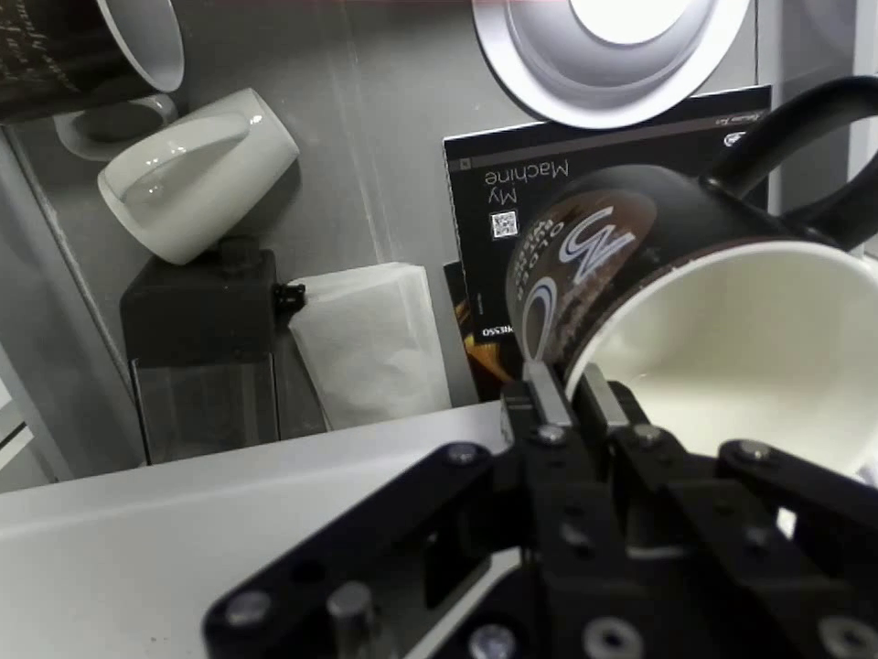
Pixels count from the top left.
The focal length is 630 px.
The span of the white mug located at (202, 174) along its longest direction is 4 inches.
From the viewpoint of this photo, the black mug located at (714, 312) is 8 inches away.
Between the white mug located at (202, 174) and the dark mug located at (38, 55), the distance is 4 inches.
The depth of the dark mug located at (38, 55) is 12 inches.
